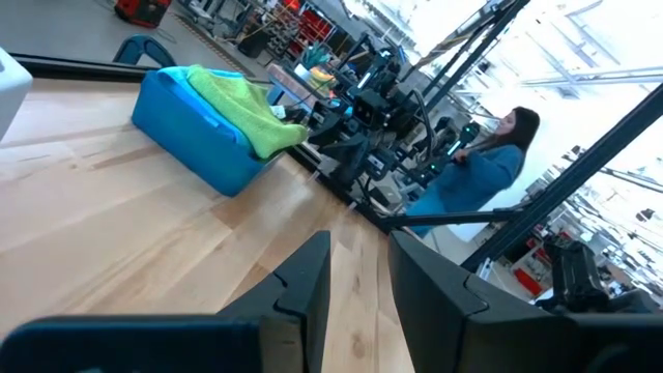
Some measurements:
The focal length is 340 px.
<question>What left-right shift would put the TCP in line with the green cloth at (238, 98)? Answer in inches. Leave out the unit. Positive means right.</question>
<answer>-5.8</answer>
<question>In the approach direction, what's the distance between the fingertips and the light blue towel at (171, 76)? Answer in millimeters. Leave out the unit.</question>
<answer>348</answer>
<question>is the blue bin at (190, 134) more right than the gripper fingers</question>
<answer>no</answer>
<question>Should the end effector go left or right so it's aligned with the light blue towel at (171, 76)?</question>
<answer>left</answer>
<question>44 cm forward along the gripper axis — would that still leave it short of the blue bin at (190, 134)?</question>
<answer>no</answer>
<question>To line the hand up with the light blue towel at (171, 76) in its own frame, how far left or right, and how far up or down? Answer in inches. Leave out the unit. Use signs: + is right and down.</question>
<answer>[-8.5, -1.8]</answer>
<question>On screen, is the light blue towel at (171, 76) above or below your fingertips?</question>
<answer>above</answer>
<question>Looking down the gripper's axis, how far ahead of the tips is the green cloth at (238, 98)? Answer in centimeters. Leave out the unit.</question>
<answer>39.5</answer>
